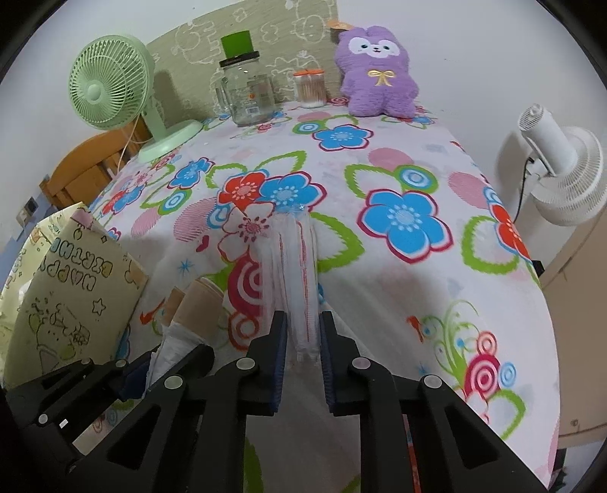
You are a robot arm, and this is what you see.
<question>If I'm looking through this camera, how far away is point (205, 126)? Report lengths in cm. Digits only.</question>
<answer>44.5</answer>
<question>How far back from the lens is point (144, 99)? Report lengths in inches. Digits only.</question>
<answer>11.1</answer>
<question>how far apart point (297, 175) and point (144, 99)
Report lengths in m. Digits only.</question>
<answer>0.354</answer>
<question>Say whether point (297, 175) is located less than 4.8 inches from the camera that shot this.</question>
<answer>no</answer>
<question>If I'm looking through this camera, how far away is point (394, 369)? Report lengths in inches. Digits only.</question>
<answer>4.5</answer>
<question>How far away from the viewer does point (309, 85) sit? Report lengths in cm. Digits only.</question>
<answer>35.1</answer>
